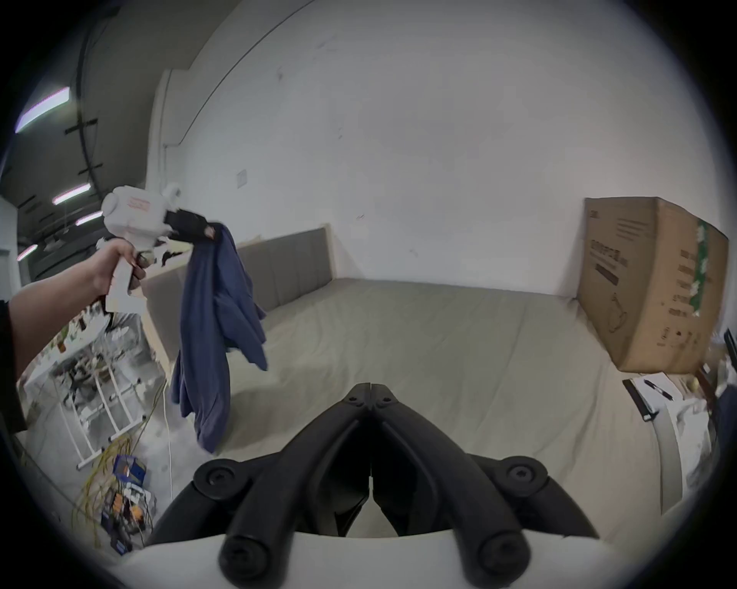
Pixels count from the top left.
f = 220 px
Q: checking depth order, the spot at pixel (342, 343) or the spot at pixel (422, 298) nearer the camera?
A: the spot at pixel (342, 343)
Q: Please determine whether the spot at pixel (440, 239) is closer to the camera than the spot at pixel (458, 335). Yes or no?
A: no
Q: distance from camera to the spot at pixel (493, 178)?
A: 83.7 centimetres
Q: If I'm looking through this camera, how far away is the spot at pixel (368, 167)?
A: 114.9 centimetres
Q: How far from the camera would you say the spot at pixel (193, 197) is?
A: 273.6 centimetres
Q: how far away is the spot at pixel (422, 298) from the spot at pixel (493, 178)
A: 69.4 centimetres
